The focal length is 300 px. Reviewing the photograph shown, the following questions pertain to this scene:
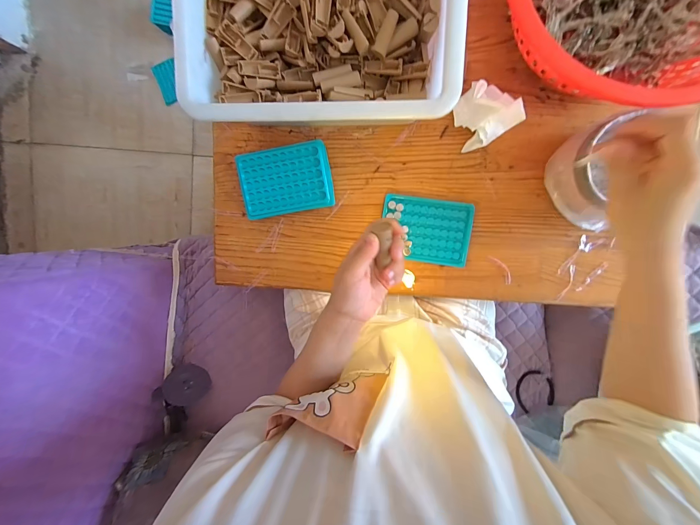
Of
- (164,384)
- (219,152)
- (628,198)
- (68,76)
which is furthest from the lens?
(68,76)

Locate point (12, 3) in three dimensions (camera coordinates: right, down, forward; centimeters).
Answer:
(-118.5, -90.9, 106.0)

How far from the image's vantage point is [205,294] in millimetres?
600

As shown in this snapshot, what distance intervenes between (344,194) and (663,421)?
1.445 ft

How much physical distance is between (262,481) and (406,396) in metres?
0.157

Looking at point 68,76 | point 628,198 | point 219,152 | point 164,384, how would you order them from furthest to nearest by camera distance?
point 68,76 → point 164,384 → point 219,152 → point 628,198

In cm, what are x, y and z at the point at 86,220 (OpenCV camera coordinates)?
(-91.7, -14.7, 104.8)

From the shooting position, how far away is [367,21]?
1.183 ft

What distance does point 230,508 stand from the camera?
0.227 m

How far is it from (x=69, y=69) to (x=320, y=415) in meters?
1.432

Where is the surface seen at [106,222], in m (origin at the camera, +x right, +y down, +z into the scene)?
(-0.842, -0.137, 1.044)

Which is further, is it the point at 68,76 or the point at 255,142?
the point at 68,76

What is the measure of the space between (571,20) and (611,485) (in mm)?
533

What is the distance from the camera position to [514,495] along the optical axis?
0.239 m

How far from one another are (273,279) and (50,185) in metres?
1.171

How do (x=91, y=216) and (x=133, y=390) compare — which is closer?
(x=133, y=390)

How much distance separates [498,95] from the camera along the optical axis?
41.6cm

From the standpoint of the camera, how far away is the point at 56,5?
42.83 inches

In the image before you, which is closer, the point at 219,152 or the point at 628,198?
the point at 628,198

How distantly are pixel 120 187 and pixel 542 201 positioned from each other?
4.173ft

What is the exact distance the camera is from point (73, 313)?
41.9 centimetres

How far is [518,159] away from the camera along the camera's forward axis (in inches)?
17.41

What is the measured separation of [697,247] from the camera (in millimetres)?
543
